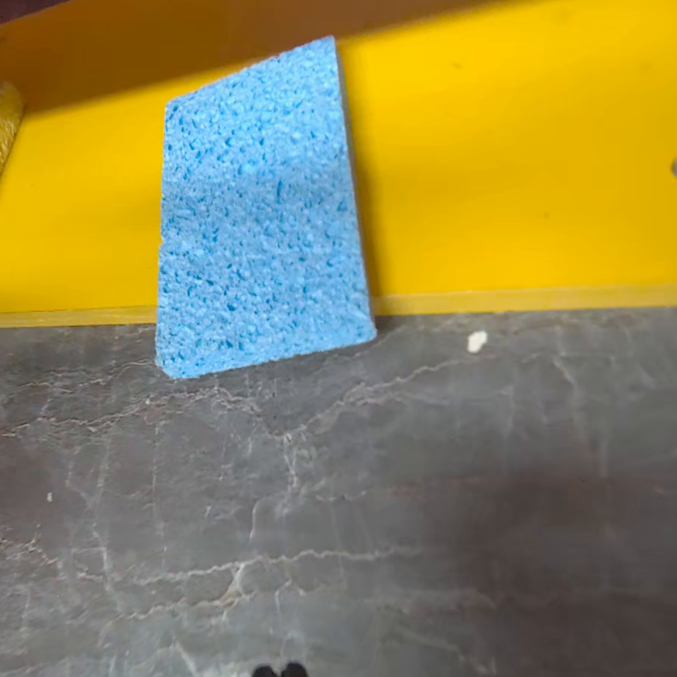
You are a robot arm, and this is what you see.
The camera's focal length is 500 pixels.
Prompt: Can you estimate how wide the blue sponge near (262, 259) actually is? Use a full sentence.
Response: Edge to edge, the blue sponge near (262, 259) spans 7.4 cm.

